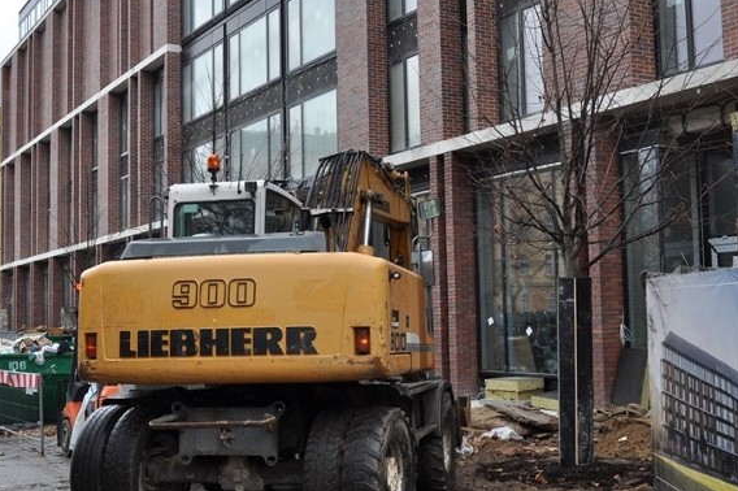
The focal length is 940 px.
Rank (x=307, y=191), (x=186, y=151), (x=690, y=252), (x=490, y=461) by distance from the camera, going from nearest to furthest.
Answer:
(x=307, y=191), (x=490, y=461), (x=690, y=252), (x=186, y=151)

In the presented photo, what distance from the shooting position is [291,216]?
8.59 m

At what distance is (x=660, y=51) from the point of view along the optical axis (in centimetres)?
1488

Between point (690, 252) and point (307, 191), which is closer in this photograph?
point (307, 191)

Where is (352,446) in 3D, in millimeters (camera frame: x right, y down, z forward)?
(-124, 1540, 7261)

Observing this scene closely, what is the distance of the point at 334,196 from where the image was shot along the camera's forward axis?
867 centimetres

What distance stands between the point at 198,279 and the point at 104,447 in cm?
176

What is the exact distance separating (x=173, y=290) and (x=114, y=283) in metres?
0.49

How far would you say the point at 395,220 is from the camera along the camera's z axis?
9855 millimetres

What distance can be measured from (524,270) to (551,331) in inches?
53.4

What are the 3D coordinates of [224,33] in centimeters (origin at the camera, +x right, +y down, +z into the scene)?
(-427, -627, 2785)

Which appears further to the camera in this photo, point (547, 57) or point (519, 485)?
point (547, 57)

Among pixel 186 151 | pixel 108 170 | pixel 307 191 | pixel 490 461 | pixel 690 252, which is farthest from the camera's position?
pixel 108 170

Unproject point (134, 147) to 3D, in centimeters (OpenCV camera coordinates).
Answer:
(-798, -334, 3224)

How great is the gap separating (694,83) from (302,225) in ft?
25.9

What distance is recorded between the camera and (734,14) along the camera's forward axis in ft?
44.1

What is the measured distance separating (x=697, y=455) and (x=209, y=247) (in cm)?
423

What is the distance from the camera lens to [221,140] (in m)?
27.6

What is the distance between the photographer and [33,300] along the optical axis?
43.5 m

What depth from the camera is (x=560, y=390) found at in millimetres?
10111

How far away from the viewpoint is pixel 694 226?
14.3m

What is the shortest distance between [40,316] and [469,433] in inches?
1333

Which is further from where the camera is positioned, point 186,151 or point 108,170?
point 108,170
